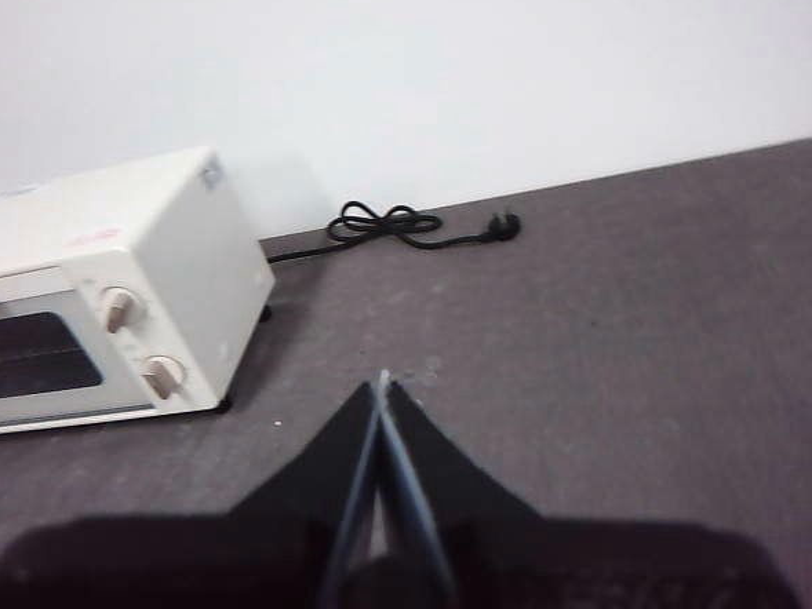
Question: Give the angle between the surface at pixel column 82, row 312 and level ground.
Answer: 90 degrees

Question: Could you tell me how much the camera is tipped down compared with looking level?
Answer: 35 degrees

